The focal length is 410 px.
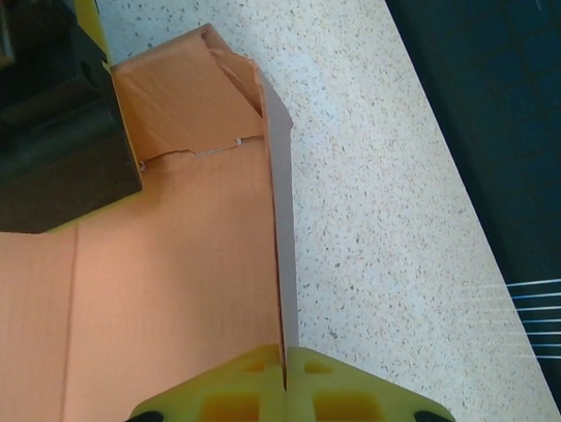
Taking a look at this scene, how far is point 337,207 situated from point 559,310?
36.6cm

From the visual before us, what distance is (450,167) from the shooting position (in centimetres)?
44.5

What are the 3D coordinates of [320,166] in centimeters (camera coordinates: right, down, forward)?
(2.9, -3.2, 29.2)

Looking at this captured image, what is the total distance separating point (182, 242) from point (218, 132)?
43 millimetres

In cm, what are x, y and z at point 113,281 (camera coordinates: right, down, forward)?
(-6.3, 2.7, 15.3)

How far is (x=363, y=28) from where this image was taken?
1.251 feet

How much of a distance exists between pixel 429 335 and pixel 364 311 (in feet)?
0.293

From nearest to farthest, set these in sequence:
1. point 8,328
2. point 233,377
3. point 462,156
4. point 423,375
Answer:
point 233,377, point 8,328, point 423,375, point 462,156

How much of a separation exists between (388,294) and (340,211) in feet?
0.259

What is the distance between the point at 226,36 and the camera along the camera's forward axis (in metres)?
0.257

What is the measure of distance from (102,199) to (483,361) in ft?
1.345

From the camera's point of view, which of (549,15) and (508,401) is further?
(508,401)

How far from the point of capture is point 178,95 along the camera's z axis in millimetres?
132

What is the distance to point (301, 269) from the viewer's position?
10.11 inches

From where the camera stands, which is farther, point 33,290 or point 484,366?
point 484,366

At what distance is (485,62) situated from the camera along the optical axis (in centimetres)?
41.6

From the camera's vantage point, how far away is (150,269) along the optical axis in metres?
0.150

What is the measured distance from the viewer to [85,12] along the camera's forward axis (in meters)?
0.124

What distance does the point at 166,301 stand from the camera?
0.478 feet

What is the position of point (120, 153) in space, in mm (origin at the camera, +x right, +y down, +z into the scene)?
(-40, -14, 101)

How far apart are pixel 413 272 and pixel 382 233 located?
0.050 m

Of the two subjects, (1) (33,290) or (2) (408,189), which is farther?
(2) (408,189)

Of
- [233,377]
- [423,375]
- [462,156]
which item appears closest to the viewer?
[233,377]
